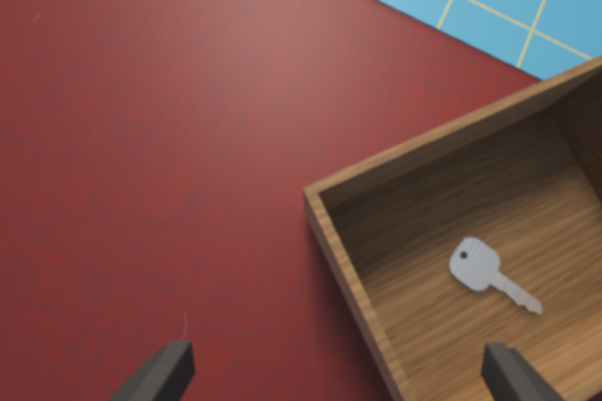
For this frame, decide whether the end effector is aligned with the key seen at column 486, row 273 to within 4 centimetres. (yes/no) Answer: no
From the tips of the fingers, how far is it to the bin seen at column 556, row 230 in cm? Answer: 14.1 centimetres
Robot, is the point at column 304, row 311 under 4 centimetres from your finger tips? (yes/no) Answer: no
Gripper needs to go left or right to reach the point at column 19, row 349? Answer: left
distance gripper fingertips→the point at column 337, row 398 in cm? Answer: 6.6 centimetres
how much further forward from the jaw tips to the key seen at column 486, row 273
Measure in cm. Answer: 6.4 centimetres
